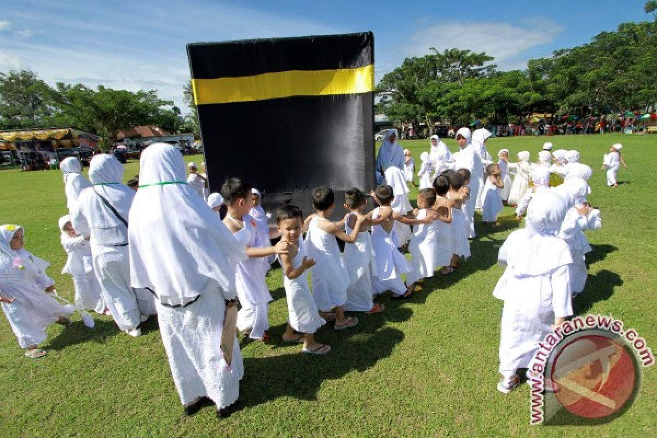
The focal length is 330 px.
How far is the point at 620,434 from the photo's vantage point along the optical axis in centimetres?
229

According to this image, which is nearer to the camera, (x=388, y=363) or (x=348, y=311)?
(x=388, y=363)

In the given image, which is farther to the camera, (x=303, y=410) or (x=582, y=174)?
(x=582, y=174)

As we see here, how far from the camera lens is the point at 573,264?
3814mm

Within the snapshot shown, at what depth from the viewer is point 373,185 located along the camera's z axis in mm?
5719

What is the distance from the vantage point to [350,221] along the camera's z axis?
359cm

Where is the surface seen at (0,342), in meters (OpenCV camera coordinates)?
(-3.86, 1.45, 3.93)

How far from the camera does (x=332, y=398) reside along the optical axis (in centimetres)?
274

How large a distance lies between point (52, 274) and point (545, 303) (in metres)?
7.38

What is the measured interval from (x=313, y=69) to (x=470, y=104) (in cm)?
3748

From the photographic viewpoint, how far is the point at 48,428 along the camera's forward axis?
2.69 metres

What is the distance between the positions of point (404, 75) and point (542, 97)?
673 inches

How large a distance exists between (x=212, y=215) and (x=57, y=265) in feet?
20.2

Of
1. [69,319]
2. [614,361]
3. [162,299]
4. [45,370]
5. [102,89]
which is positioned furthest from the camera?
[102,89]

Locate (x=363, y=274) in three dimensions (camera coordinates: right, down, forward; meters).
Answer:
(0.40, 0.64, 3.82)

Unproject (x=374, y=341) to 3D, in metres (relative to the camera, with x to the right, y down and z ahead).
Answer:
(0.48, 1.26, 3.43)

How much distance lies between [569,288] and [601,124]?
43.8 metres

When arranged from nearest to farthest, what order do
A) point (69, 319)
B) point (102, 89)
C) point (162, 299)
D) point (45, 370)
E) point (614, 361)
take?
point (162, 299) < point (614, 361) < point (45, 370) < point (69, 319) < point (102, 89)

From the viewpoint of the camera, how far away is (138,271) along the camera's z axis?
232 cm

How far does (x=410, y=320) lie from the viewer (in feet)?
12.5

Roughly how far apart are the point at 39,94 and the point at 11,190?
3465cm

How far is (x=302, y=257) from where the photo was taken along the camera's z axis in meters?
3.08

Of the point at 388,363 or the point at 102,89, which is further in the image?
the point at 102,89
